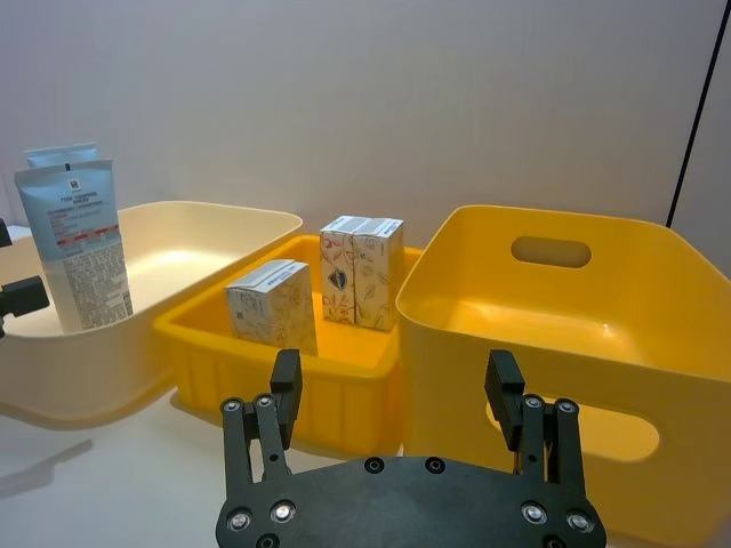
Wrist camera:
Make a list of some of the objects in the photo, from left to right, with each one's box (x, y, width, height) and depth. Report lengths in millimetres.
cream plastic bin: [0, 202, 302, 225]; 299 mm
light blue tube: [15, 160, 117, 172]; 324 mm
light blue tube: [26, 143, 72, 25]; 442 mm
large yellow plastic bin: [154, 235, 248, 219]; 284 mm
small patterned box: [226, 259, 92, 96]; 302 mm
small patterned box: [320, 216, 50, 108]; 434 mm
small patterned box: [354, 218, 50, 112]; 417 mm
large yellow plastic bin: [397, 206, 334, 340]; 458 mm

